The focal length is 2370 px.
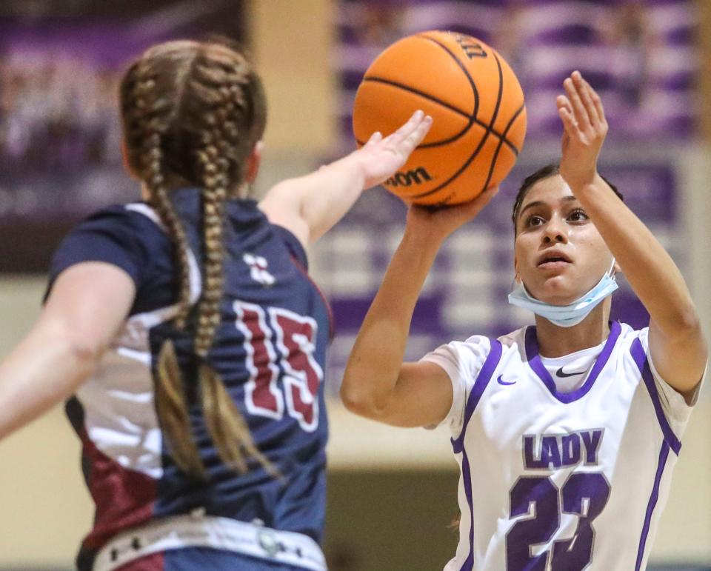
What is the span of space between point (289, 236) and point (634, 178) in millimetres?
13541

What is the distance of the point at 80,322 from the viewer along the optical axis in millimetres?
3955

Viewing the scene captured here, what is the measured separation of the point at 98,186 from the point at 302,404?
13534mm

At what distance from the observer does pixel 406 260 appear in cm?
637

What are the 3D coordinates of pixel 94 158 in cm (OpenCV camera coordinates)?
(-197, -96, 1794)

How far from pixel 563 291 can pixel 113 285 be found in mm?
2288

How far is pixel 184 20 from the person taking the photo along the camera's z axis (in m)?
18.0

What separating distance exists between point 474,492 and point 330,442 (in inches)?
447

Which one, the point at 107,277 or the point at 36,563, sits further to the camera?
the point at 36,563

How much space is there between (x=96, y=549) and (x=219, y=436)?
0.30m

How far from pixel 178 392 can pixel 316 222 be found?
2.66 ft

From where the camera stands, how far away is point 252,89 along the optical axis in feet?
15.1

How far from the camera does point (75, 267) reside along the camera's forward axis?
4090 millimetres

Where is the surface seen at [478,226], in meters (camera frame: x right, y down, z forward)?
(0.94, -0.45, 18.19)

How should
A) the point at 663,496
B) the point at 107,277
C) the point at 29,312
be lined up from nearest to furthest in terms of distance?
the point at 107,277
the point at 663,496
the point at 29,312

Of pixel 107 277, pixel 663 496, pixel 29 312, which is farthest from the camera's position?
pixel 29 312

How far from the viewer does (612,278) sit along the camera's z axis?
638 cm

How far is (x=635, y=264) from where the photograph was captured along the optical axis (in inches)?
223

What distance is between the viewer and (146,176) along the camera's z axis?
4434mm

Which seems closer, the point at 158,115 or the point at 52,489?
the point at 158,115

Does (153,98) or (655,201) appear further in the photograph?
(655,201)

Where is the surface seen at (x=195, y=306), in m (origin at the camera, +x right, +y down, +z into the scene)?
(-0.29, 0.04, 4.30)

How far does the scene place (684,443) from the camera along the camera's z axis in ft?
60.6
